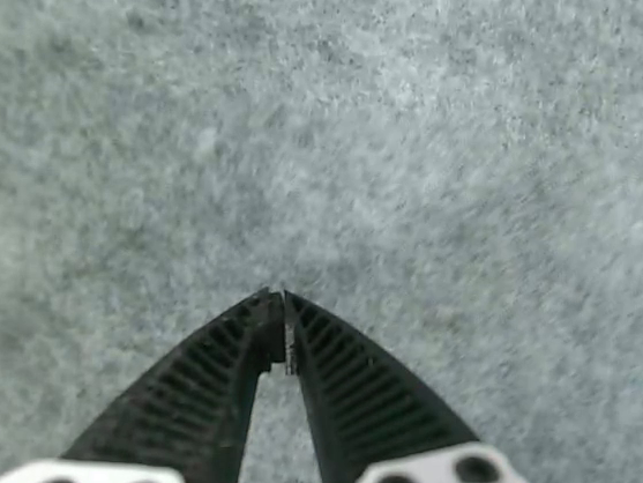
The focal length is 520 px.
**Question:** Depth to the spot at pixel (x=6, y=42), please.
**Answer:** approx. 12.6 cm

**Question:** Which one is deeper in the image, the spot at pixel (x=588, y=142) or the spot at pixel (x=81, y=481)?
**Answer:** the spot at pixel (x=588, y=142)

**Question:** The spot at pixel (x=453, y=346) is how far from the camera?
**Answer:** approx. 14.7 cm

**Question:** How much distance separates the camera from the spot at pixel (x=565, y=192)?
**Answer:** approx. 14.9 cm

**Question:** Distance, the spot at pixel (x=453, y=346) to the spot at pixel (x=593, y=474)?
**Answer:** approx. 6.0 cm

